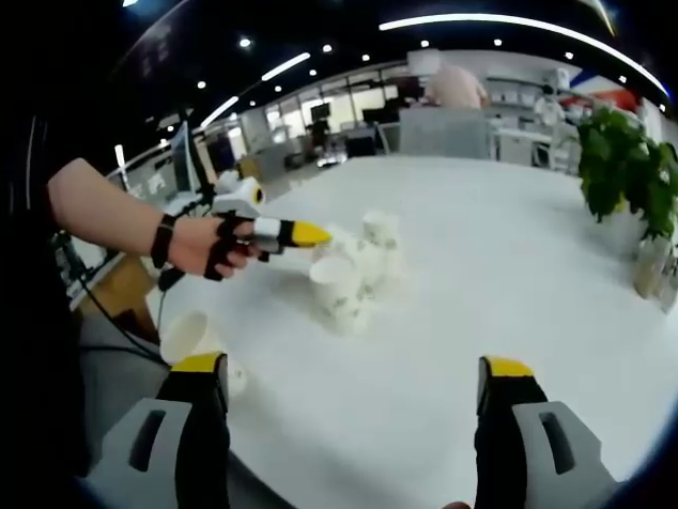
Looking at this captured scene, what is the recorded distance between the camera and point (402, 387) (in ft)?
0.647

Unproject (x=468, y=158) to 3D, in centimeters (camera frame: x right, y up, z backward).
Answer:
(61.1, 46.0, -88.2)

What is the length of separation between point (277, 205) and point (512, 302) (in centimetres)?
75.0

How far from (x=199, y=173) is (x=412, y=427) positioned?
0.911 m

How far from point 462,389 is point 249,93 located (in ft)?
22.113

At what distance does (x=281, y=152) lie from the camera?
4.746 metres

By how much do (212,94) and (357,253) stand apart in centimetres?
600.6

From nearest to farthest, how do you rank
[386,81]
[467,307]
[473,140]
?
[467,307] → [473,140] → [386,81]

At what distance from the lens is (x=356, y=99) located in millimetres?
4577

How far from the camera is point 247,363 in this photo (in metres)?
0.261

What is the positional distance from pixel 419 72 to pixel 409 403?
17.782 feet

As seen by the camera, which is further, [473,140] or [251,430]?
[473,140]

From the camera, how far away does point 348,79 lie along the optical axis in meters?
4.340

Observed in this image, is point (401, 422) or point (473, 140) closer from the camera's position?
point (401, 422)

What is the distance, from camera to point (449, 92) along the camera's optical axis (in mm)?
1338

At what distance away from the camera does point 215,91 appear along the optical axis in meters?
3.699

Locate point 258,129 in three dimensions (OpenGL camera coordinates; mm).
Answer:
(-2170, 3296, -5101)

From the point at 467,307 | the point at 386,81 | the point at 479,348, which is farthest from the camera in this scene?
the point at 386,81

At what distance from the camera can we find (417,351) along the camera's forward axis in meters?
0.229

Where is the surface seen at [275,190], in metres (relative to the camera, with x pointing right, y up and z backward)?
(-1.198, 1.192, -4.033)

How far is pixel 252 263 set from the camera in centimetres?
47.8

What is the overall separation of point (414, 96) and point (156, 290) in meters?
3.180

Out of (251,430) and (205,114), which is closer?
(251,430)
